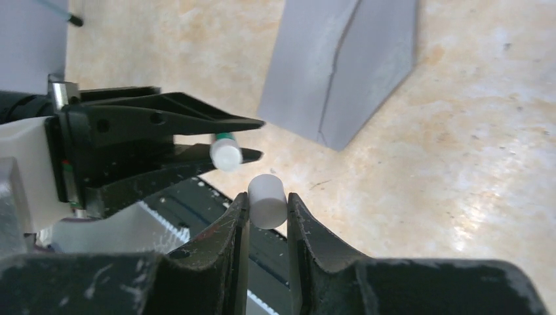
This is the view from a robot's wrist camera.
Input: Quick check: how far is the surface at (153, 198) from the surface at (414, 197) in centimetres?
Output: 44.2 cm
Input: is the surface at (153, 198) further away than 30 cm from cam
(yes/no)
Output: Yes
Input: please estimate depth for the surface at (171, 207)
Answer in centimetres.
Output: 50.7 cm
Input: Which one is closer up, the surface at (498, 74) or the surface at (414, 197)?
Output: The surface at (498, 74)
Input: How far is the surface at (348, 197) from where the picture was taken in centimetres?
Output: 34.8 cm
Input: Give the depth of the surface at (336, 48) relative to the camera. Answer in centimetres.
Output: 32.2 cm
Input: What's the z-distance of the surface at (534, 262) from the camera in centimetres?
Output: 26.7 cm
